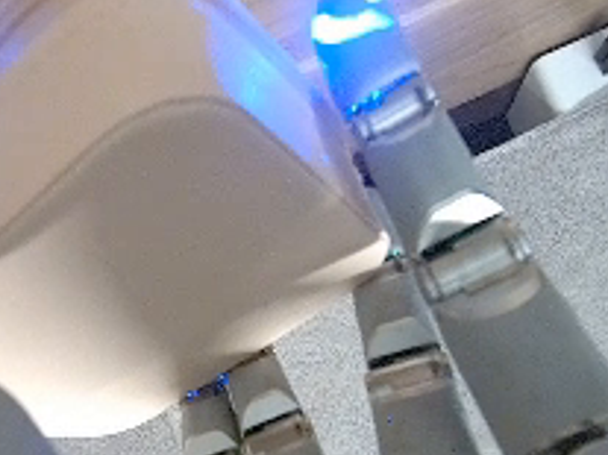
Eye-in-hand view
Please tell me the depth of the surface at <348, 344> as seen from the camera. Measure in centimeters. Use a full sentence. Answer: Seen from the camera, the surface at <348, 344> lies at a depth of 46.5 cm.
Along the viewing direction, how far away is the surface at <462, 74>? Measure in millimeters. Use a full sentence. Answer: The estimated depth of the surface at <462, 74> from the camera is 495 mm.
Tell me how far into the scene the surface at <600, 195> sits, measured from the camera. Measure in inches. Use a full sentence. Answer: The range from the camera to the surface at <600, 195> is 19.2 in.
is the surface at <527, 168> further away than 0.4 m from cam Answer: Yes.
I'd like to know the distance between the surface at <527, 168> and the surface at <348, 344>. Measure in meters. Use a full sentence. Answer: The segment joining the surface at <527, 168> and the surface at <348, 344> has a length of 0.158 m.
